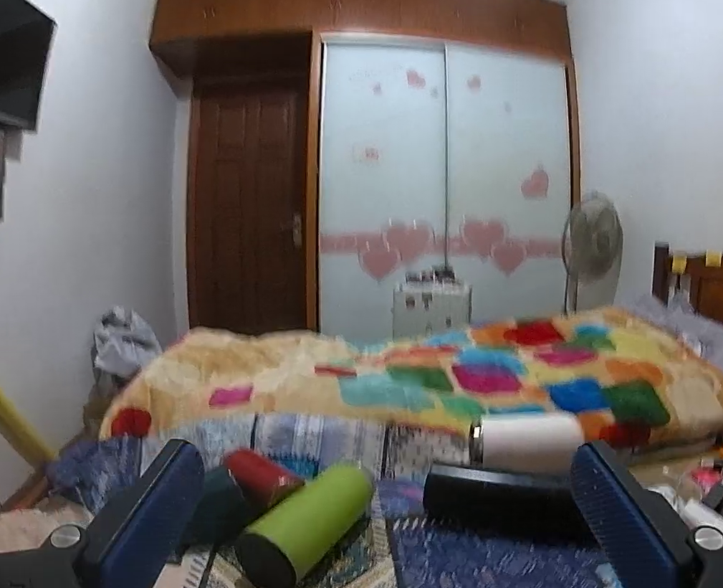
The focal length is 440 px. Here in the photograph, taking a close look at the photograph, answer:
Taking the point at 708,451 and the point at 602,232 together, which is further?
the point at 602,232

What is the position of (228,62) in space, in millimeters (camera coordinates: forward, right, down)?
(2549, -901, -1544)

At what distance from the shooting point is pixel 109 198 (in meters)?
1.916

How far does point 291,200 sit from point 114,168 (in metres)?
1.253

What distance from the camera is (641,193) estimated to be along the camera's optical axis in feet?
5.737

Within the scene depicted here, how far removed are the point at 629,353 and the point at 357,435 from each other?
81.4 centimetres

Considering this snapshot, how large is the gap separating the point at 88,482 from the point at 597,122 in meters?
2.669

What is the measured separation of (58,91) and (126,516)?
193.2 cm

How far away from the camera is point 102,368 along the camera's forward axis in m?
1.638

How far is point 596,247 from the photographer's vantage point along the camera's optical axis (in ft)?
6.103

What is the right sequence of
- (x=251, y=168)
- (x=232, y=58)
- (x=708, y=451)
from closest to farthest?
1. (x=708, y=451)
2. (x=232, y=58)
3. (x=251, y=168)

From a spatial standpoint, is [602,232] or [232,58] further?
[232,58]

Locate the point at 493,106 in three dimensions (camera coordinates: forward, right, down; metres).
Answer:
(2.294, 0.741, -1.088)

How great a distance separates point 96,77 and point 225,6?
94.0cm

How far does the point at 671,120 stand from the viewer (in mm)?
1458

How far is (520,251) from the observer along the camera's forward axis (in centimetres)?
238.6

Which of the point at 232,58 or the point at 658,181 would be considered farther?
the point at 232,58

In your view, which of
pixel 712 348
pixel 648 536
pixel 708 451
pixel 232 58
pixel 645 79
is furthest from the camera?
pixel 232 58

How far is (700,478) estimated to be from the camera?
26.36 inches

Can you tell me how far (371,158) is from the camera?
2.322 metres

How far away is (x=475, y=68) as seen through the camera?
226.2 centimetres

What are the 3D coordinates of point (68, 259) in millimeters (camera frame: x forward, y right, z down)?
(1549, -1233, -161)

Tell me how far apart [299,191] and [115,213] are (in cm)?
127.9
